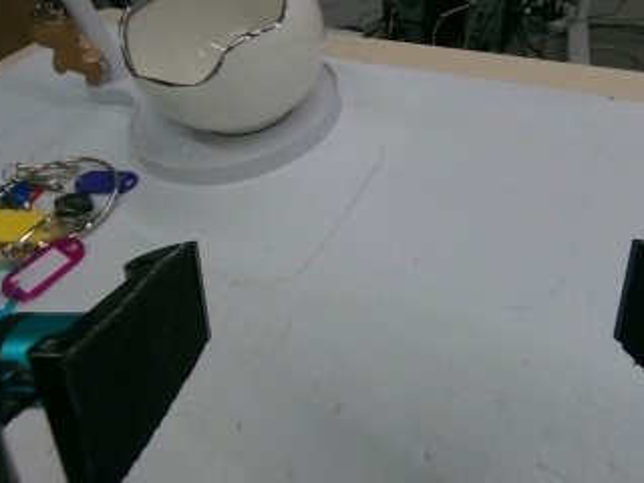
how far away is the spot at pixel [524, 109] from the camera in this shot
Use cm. I'd say 30.6 cm.
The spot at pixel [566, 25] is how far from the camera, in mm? 1573 mm from the camera.
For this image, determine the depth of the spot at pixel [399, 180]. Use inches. About 11.1 in from the camera.
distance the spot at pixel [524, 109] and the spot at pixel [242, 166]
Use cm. Looks like 20.6 cm.
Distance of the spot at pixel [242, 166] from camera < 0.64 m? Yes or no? yes
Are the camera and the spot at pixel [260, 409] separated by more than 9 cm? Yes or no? yes
